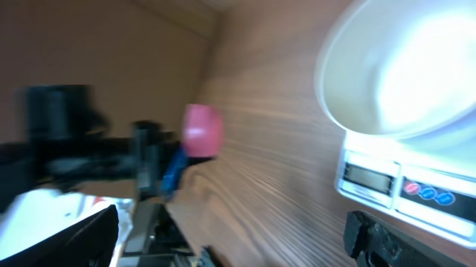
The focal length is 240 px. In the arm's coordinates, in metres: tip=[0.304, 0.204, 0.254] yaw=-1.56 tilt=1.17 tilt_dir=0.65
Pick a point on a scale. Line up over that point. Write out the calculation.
Scale: pixel (409, 179)
Going straight down, the gripper lands at: (449, 231)
Error right in the picture ≈ -0.019 m
Error up in the picture ≈ 0.052 m
Picture right, in the arm's axes = (cos(yaw), sin(yaw)) = (cos(-1.56), sin(-1.56)) = (0.011, -1.000)
Picture up, in the arm's axes = (-sin(yaw), cos(yaw)) = (1.000, 0.011)
Move = error right × picture right + error up × picture up = -0.019 × (0.011, -1.000) + 0.052 × (1.000, 0.011) = (0.052, 0.020) m
Target = tip + move = (0.304, 0.204) + (0.052, 0.020) = (0.356, 0.224) m
Distance to move = √(0.052² + 0.020²) = 0.056 m
Lined up to begin with (within 0.02 m)? 0.056 ≥ 0.02, so no
